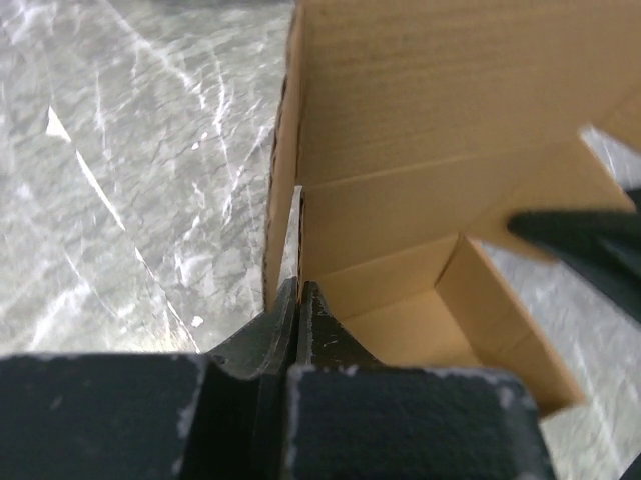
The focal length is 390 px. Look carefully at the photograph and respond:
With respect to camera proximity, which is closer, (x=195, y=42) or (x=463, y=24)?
(x=463, y=24)

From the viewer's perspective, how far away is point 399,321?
254 millimetres

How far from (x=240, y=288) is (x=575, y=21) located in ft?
0.707

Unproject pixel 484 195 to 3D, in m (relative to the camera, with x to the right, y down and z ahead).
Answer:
(0.069, -0.020, 0.163)

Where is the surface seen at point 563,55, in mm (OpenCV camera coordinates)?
(61, -46, 96)

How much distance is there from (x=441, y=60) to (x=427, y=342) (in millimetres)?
194

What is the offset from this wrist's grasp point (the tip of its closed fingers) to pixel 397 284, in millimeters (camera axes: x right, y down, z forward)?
(52, 7, 85)

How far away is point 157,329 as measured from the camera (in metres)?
0.239

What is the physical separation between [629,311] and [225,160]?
0.804ft

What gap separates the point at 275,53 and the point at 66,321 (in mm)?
242

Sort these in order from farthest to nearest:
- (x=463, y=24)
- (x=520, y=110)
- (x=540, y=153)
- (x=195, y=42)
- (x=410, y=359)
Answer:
(x=195, y=42), (x=410, y=359), (x=540, y=153), (x=520, y=110), (x=463, y=24)

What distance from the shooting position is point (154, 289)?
0.802ft

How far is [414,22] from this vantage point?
0.078 m

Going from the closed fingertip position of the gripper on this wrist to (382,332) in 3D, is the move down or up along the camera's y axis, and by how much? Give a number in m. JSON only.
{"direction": "down", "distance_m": 0.040}

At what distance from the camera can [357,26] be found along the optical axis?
76 mm

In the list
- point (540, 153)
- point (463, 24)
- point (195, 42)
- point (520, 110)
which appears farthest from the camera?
point (195, 42)

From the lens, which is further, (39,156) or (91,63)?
(91,63)

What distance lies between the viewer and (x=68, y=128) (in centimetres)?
26.1

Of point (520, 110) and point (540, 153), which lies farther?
point (540, 153)

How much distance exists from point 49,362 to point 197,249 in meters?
0.229

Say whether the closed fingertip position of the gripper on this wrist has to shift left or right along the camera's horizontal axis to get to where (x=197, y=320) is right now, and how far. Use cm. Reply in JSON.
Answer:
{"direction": "left", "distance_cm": 7.0}

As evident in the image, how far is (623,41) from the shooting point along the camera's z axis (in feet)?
0.320

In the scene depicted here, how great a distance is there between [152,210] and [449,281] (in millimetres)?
195

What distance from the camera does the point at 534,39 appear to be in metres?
0.089

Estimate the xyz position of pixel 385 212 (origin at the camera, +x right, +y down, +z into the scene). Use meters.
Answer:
(0.026, -0.012, 0.152)

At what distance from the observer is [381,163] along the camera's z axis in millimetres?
119

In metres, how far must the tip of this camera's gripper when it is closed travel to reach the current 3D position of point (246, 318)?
0.114
